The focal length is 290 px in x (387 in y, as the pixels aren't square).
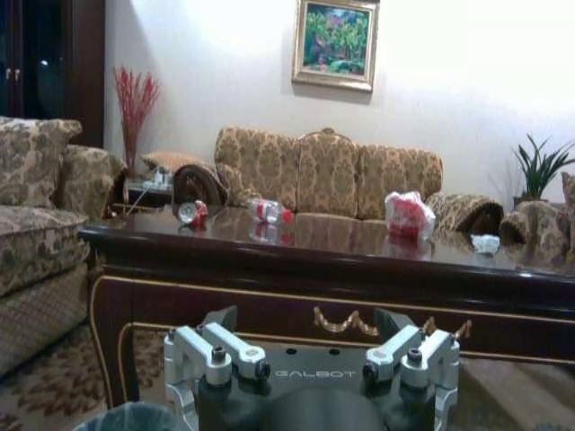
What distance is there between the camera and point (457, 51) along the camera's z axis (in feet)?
9.420

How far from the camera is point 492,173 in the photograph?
2.962 metres

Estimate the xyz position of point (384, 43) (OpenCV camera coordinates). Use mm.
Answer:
(905, -1282, 2850)

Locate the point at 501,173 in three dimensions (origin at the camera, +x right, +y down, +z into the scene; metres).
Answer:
(2.149, -0.338, 2.965)

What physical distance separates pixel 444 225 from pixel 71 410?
2.244 meters

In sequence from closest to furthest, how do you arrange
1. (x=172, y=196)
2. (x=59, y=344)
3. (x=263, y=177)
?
(x=59, y=344) < (x=172, y=196) < (x=263, y=177)

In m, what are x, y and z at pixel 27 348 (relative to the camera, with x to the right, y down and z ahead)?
(-1.016, 0.378, 1.112)

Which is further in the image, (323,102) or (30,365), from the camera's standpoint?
(323,102)

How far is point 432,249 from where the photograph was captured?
97.7 centimetres

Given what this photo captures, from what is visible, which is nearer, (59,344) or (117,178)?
(59,344)

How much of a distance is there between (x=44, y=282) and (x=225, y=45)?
7.349 ft

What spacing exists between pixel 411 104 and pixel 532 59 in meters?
1.257

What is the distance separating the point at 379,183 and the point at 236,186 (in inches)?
49.42

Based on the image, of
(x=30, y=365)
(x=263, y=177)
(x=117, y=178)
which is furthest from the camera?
(x=263, y=177)

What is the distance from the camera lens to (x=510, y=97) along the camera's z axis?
2.916m

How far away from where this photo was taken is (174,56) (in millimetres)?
2818

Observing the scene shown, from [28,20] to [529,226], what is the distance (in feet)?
12.720

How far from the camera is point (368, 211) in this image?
2548 millimetres

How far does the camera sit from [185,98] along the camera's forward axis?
2.847 metres

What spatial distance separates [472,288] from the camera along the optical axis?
816 millimetres

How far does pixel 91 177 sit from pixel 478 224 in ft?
7.732

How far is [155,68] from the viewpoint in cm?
282.2

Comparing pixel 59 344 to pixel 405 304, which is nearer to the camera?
pixel 405 304
